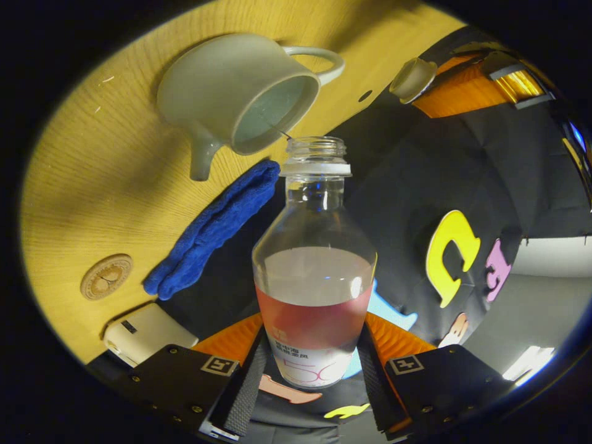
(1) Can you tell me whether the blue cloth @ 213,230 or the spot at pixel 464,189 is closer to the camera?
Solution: blue cloth @ 213,230
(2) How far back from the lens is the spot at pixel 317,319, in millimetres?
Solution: 67
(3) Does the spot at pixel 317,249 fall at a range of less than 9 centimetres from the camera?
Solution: Yes
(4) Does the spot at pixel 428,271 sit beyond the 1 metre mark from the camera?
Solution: No
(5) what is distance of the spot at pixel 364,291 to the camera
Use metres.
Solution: 0.072
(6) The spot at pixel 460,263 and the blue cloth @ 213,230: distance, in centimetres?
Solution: 82.1
